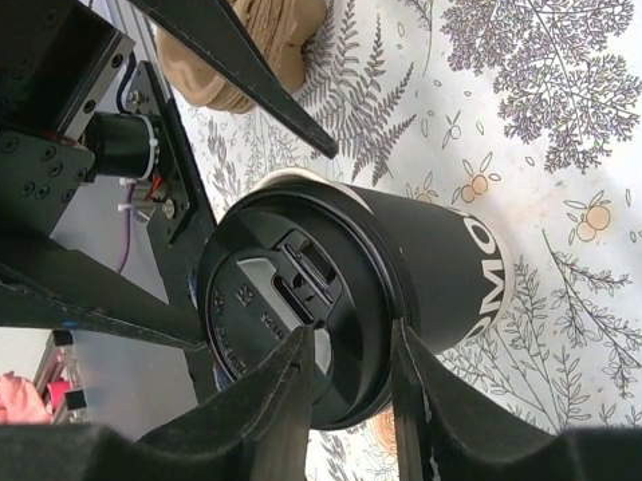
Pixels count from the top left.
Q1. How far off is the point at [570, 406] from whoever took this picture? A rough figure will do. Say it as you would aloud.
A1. two hundred nineteen millimetres

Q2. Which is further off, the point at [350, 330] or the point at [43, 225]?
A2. the point at [43, 225]

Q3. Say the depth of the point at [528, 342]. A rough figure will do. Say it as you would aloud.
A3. two hundred thirty-five millimetres

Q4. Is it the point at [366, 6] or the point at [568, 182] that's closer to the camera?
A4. the point at [568, 182]

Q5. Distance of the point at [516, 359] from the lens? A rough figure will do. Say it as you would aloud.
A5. two hundred forty millimetres

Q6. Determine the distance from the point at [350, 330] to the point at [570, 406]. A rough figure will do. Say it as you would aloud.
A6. one hundred twenty-seven millimetres

